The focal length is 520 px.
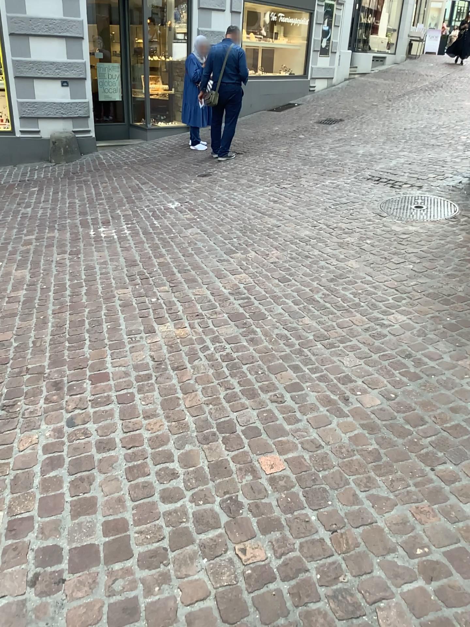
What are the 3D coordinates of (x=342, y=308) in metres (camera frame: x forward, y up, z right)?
(3.21, -0.01, 0.67)

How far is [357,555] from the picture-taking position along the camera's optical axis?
163 centimetres

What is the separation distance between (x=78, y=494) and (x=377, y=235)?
10.8 ft

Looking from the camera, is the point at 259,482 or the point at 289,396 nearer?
the point at 259,482

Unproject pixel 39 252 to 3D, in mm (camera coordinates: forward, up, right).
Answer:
(4422, 461, -1653)

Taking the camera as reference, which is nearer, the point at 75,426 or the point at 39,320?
the point at 75,426

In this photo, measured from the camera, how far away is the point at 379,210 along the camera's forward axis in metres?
4.91

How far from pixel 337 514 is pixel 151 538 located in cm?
63

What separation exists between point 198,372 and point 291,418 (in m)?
0.58

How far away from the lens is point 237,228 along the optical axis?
4672mm

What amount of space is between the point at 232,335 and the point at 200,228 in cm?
201

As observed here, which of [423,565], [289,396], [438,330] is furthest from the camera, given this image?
[438,330]

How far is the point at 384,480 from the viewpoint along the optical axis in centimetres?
192

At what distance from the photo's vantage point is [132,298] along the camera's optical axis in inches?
136

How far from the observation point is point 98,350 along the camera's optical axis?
9.39ft

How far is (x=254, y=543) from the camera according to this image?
5.54 feet

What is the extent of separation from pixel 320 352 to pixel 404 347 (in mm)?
448

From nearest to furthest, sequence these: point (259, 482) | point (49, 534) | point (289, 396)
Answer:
point (49, 534)
point (259, 482)
point (289, 396)

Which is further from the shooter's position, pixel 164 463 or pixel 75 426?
pixel 75 426

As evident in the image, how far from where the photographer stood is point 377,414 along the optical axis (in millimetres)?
2281

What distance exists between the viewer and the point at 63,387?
256 centimetres

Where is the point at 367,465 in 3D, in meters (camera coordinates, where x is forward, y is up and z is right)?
(1.99, -0.61, 0.51)

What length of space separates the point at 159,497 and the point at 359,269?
2.40 meters
